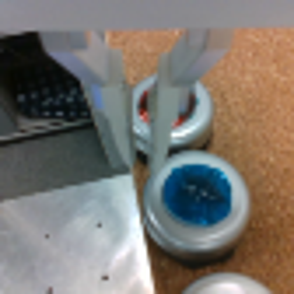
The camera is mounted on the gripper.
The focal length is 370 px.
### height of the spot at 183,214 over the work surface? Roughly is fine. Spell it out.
four centimetres

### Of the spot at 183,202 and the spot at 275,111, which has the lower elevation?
the spot at 275,111

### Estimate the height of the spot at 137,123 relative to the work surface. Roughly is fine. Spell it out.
four centimetres

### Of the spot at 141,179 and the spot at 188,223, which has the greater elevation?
the spot at 188,223

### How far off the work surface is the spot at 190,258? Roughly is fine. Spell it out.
two centimetres

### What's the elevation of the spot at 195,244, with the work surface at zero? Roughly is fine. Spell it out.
four centimetres

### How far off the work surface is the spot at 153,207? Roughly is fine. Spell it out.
four centimetres

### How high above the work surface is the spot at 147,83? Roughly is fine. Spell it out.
four centimetres

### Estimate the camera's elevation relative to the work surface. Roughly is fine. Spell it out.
twenty-five centimetres

